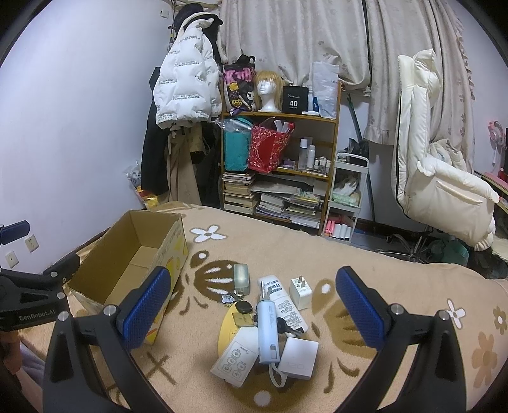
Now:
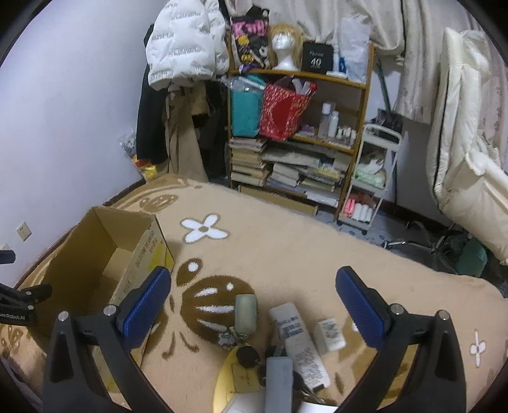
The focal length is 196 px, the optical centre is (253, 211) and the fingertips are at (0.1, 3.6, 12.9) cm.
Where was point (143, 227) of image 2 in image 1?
[171, 223]
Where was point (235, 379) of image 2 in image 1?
[235, 321]
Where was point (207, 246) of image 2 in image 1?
[212, 243]
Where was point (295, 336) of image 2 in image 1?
[277, 292]
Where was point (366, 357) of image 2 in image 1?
[334, 310]
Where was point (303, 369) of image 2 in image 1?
[285, 315]
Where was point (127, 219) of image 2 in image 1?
[156, 219]
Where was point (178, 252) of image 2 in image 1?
[191, 247]
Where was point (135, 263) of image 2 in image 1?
[163, 251]
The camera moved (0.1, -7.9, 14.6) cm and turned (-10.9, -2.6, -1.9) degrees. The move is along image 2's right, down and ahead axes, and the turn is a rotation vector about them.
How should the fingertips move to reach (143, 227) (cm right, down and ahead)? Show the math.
In image 1: (171, 223)
Lens distortion: significant, but it mostly cancels in the depth
Corrected for the turn = (171, 223) rotated by (10.9, 2.6, 1.9) degrees = (181, 183)
Disparity in y = 183 - 227 = -44 px
Pixels from centre = 183 - 211 = -28 px
Depth = (focal length * move down - pixels from centre * move ahead) / disparity = (196 * (-7.9) - (-28) * 14.6) / (-44) = (-1548.4 - (-408.8)) / (-44) = -1139.6 / (-44) = 25.9 cm
Right of the camera: about -16.4 cm
Down from the camera: about 2.4 cm
From the fingertips = (right, down, depth) - fingertips = (-16.4, 2.4, 25.9) - (0.1, 3.6, 12.9) = (-16.5, -1.2, 13.0) cm
If I closed now, would that point be between the fingertips? no
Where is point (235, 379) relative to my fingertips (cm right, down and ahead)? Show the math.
In image 1: (235, 321)
Lens distortion: too large to triangulate
Depth by eye: about 16.7 cm
Right of the camera: about -2.2 cm
Down from the camera: about 19.9 cm
From the fingertips = (right, down, depth) - fingertips = (-2.2, 19.9, 16.7) - (0.1, 3.6, 12.9) = (-2.3, 16.3, 3.8) cm
If I closed now, would that point be between the fingertips? no
